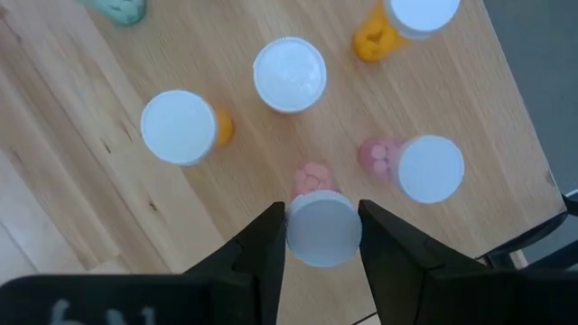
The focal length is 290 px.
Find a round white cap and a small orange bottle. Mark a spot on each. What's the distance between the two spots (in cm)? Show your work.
Round white cap: at (323, 221), depth ≈ 9.8 cm
Small orange bottle: at (402, 21), depth ≈ 10.4 cm
Offset in the image plane ≈ 7.6 cm
Depth offset = 10.4 - 9.8 = 0.6 cm
Total distance = sqrt(offset in the image plane^2 + depth offset^2) = sqrt(7.6^2 + 0.6^2) = 7.6 cm
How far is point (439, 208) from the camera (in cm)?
17.7
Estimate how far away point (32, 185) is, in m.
0.30
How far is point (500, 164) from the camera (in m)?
0.18
